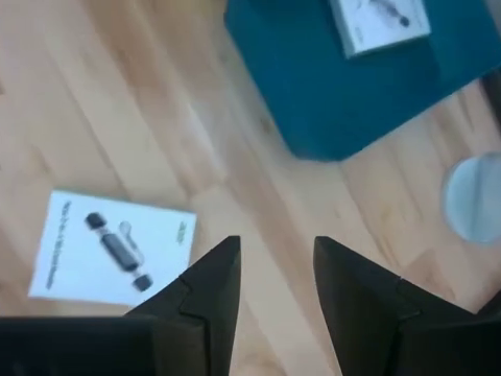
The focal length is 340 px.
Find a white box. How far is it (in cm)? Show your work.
Location: (116, 243)
Opposite edges: (104, 302), (122, 202)
Size in the image = √((122 − 104)² + (302 − 202)²) = 102 px
Real size ≈ 8.0 cm
Distance = focal length × real size / size in the image = 340 × 8.0 / 102 = 26.7 cm
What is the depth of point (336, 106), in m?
0.37
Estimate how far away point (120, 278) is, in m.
0.27
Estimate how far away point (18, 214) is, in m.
0.27
